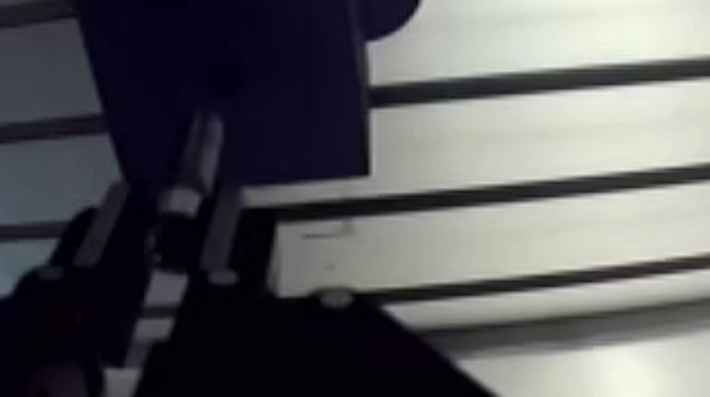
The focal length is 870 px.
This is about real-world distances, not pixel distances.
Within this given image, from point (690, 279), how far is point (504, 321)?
89 millimetres

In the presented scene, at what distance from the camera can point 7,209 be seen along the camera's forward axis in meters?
0.349

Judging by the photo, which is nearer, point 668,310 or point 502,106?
point 502,106

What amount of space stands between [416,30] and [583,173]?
0.093 metres

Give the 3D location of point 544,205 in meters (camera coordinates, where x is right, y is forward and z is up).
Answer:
(0.078, 0.348, -0.003)

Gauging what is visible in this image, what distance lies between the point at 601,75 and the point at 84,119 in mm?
202

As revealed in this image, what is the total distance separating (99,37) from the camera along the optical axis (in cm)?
22.5

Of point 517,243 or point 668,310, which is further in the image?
point 668,310

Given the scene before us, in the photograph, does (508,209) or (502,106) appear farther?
(508,209)

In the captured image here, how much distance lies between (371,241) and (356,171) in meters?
0.109

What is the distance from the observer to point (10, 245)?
1.199 feet

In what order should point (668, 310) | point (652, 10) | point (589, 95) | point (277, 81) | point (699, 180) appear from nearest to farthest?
point (277, 81) → point (652, 10) → point (589, 95) → point (699, 180) → point (668, 310)

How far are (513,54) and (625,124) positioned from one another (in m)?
0.057

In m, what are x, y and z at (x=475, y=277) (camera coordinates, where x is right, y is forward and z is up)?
(0.052, 0.369, -0.034)

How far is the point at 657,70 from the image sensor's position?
1.033ft

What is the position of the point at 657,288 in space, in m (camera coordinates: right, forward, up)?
(0.138, 0.378, -0.043)

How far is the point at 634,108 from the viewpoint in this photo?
32.0 cm

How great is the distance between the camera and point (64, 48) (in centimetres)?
30.4

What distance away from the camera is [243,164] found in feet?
0.822

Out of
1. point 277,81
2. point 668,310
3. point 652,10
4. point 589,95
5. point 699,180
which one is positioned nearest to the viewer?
point 277,81

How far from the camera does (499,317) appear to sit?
386 millimetres

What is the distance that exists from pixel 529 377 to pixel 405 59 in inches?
6.71

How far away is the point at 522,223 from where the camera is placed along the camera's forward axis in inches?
13.86
